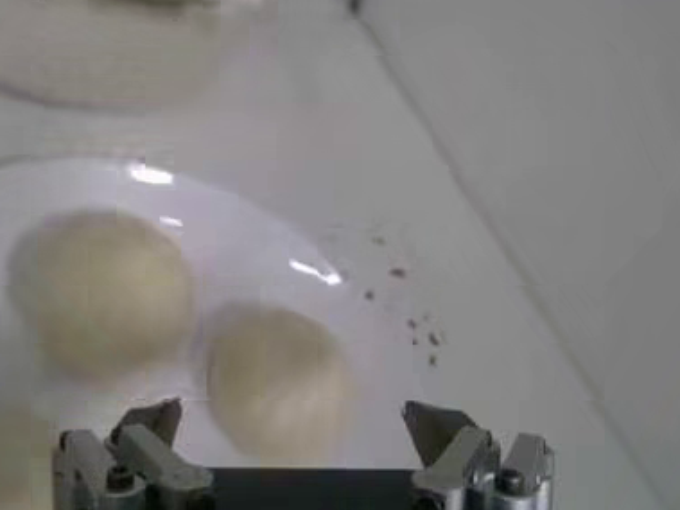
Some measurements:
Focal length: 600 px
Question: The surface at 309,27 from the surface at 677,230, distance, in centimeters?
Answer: 35.0

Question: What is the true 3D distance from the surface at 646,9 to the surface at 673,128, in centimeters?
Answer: 8.8

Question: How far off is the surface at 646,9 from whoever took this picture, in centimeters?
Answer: 46.4

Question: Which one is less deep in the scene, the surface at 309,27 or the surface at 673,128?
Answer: surface at 673,128

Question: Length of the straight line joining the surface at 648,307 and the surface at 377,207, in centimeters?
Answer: 22.2

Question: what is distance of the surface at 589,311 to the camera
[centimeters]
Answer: 51.8

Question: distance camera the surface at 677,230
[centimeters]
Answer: 46.6

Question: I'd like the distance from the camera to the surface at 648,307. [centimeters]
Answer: 48.6

